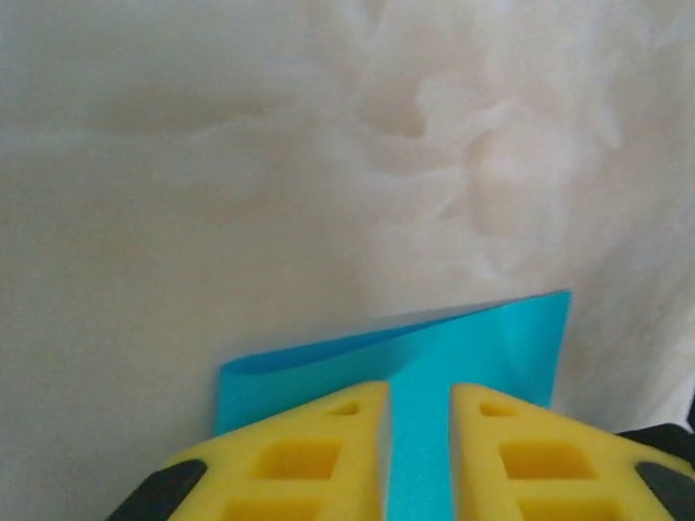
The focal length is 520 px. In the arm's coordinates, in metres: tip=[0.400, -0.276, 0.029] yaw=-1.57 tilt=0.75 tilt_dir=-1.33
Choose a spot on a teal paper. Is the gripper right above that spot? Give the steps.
Teal paper: at (502, 349)
Spot straight below the gripper: (382, 381)
Gap right in the image: about 0.037 m
Gap up in the image: about -0.007 m (as if seen from straight overhead; perspective puts the point's pixel above the landing spot)
Image right, in the arm's axes = (cos(yaw), sin(yaw)) = (cos(-1.57), sin(-1.57)) = (0.001, -1.000)
Image up, in the arm's axes = (-sin(yaw), cos(yaw)) = (1.000, 0.001)
Move = gap right * image right + gap up * image up = 0.037 * (0.001, -1.000) + (-0.007) * (1.000, 0.001) = (-0.007, -0.037) m
New position = tip + move = (0.400, -0.276) + (-0.007, -0.037) = (0.393, -0.313) m
Length of the move = sqrt((-0.007)^2 + (-0.037)^2) = 0.038 m
Lined up (within 0.02 m)? 0.038 >= 0.02, so no
